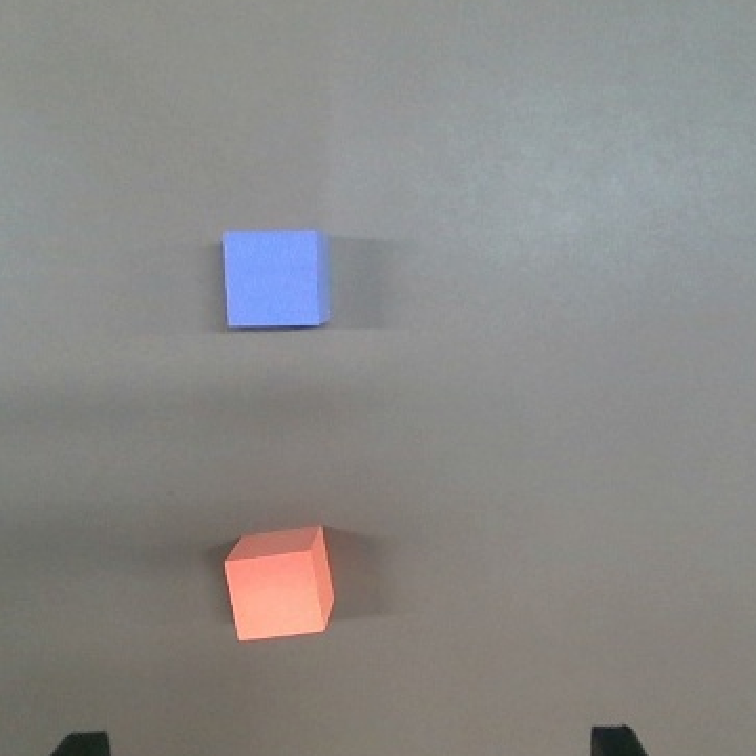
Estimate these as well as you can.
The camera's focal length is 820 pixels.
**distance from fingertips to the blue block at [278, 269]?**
40.2 centimetres.

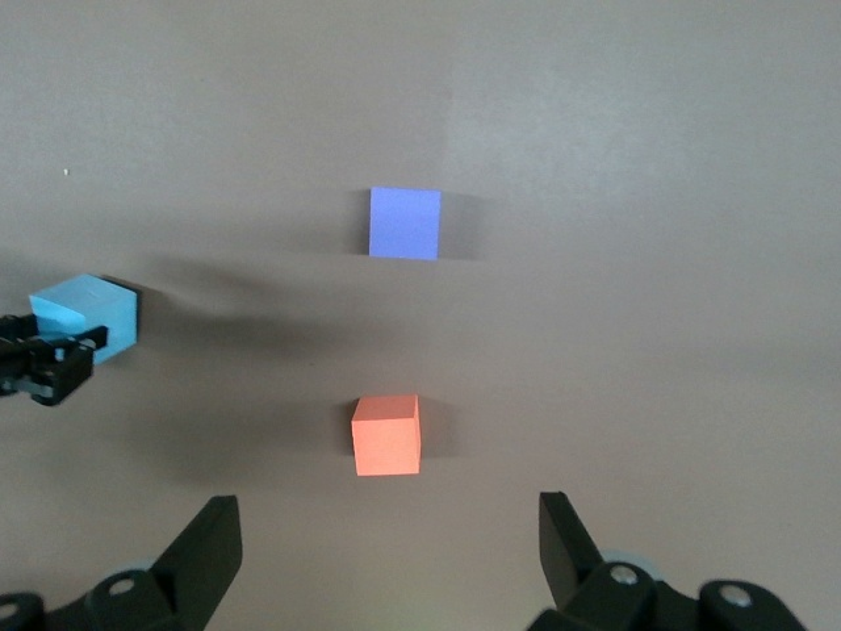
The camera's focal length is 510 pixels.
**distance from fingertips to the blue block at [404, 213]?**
31.4 centimetres.

